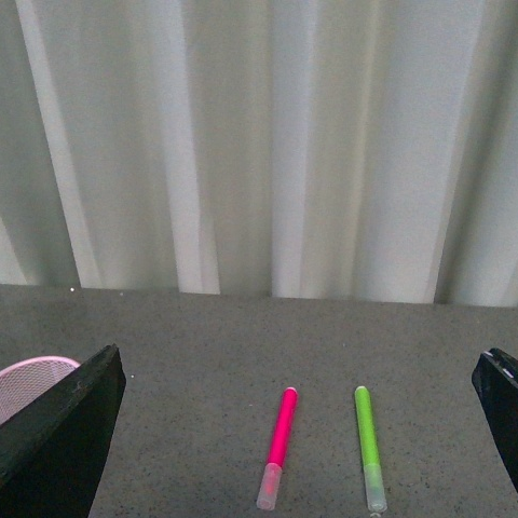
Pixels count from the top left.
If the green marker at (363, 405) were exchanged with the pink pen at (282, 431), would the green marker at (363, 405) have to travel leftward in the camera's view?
Yes.
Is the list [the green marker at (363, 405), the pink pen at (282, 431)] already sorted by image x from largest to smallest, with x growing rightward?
Yes.
